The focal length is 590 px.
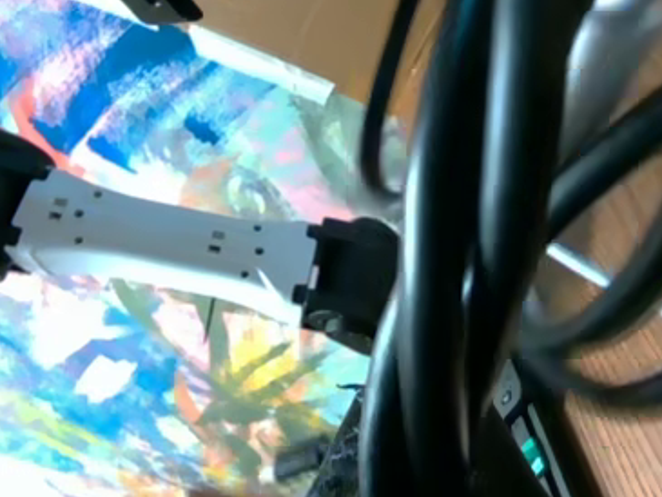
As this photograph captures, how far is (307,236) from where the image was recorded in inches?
16.71

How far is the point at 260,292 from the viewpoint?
40.9 centimetres

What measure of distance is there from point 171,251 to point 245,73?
59.2 cm

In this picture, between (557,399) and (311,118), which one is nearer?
(557,399)

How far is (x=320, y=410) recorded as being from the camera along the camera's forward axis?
4.803ft

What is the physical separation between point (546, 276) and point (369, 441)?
395 mm

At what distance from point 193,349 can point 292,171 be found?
51.0cm

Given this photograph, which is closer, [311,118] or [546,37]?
[546,37]

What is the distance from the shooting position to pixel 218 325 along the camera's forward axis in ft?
4.263

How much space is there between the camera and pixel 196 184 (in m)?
1.046

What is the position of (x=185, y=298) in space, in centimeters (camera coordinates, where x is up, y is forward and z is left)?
(-9.9, 124.5, 28.9)

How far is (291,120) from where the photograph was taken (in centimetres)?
99.1

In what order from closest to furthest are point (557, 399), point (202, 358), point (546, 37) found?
point (546, 37) < point (557, 399) < point (202, 358)

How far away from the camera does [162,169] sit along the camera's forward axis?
1.027 metres

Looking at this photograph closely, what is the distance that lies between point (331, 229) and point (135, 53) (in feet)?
2.088

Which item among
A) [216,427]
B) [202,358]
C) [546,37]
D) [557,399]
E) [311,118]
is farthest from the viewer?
[216,427]

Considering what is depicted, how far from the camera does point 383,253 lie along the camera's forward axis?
43.0 cm

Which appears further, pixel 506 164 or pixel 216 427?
pixel 216 427

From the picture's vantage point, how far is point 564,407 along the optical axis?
0.379 meters

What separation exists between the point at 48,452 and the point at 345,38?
126.5cm

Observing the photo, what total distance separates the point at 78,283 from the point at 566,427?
1.076 m

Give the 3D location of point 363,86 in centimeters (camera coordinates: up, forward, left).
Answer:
(26.3, 94.4, -5.5)

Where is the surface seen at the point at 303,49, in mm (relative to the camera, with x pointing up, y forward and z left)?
(307, 905, 40)
